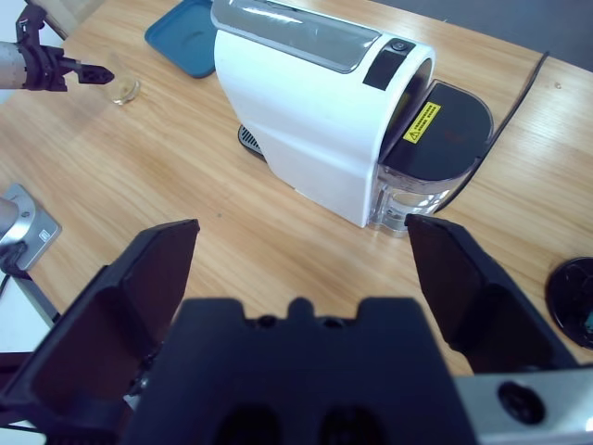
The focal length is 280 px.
- Could you figure out which of the surface at [532, 31] and the surface at [207, 158] is farther away? Use a full sentence.
- In this photo, of the surface at [532, 31] and the surface at [207, 158], the more distant one is the surface at [532, 31].
- How far does the camera sit from the surface at [530, 335]? Use a full sentence.
- Seen from the camera, the surface at [530, 335] lies at a depth of 0.062 m.
- Quick one: depth of the surface at [537, 157]? Use a full sentence.
- The distance from the camera to the surface at [537, 157] is 0.389 m.
- In the actual world, the surface at [207, 158] is how far from the surface at [554, 238]? Use a full sentence.
- distance from the surface at [207, 158] to the surface at [554, 238] is roughly 0.533 m
